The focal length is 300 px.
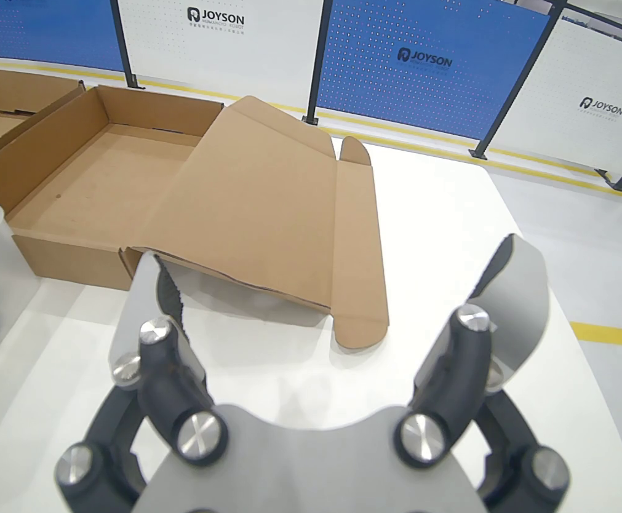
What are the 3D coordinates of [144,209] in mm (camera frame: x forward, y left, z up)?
(376, 213, 61)

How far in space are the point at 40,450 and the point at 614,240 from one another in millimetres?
2653

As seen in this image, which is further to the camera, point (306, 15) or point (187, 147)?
point (306, 15)

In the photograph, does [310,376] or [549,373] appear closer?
[310,376]

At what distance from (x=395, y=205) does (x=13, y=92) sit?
659 mm

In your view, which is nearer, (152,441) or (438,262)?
(152,441)

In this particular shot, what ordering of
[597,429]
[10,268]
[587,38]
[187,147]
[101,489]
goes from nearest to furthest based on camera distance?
[101,489] → [10,268] → [597,429] → [187,147] → [587,38]

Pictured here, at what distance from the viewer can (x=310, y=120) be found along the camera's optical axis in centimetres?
234.0

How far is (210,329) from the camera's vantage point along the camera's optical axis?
11.44 inches

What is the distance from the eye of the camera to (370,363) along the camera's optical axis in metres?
0.29

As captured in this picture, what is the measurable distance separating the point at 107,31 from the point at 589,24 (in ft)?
11.24

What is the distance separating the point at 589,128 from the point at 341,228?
2.87 meters

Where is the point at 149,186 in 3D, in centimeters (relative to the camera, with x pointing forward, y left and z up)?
(40.3, 22.4, 9.8)

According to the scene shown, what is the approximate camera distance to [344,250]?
374 mm

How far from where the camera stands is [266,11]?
184.6 centimetres

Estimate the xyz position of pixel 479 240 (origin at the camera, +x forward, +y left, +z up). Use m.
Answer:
(0.430, -0.253, 0.025)

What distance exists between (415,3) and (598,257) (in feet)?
6.25

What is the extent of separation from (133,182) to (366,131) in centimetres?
221.4

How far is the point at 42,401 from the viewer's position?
0.23 m

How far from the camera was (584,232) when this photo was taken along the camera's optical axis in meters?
1.74

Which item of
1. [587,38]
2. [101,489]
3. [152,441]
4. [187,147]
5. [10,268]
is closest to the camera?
[101,489]

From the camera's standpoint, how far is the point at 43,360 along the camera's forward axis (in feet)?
0.82

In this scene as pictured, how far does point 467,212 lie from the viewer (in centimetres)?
46.9
